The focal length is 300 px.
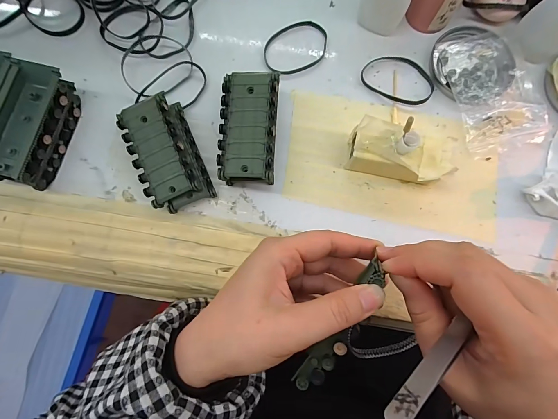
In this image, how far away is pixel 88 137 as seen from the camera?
0.931 ft

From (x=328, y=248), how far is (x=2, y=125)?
28.9cm

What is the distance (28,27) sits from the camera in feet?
1.001

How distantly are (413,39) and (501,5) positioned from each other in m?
0.086

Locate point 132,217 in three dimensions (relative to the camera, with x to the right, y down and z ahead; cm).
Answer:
(-12.7, 0.7, 26.4)

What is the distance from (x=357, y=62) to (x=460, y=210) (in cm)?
17.2

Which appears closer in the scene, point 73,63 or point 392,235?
point 392,235

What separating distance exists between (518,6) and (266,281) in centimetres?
35.8

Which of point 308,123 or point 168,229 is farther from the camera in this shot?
point 308,123

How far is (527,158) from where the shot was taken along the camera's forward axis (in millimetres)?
273

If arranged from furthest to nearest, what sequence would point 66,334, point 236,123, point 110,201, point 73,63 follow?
point 66,334
point 73,63
point 110,201
point 236,123

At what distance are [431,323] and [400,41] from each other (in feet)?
0.904

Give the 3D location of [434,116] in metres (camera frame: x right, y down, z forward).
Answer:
(0.149, -0.089, 0.285)

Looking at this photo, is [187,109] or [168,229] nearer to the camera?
[168,229]

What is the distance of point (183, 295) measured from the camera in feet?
0.835

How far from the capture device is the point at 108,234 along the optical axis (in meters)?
0.257

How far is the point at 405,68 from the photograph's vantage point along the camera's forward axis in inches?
11.60

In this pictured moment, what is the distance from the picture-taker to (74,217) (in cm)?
26.2

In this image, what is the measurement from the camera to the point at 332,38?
30.3cm

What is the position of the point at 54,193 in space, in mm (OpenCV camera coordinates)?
(-199, -14, 271)

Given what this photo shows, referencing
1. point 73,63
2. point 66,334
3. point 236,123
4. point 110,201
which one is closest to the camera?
point 236,123

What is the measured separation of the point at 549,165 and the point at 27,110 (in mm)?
466

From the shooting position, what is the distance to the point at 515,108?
0.271 meters
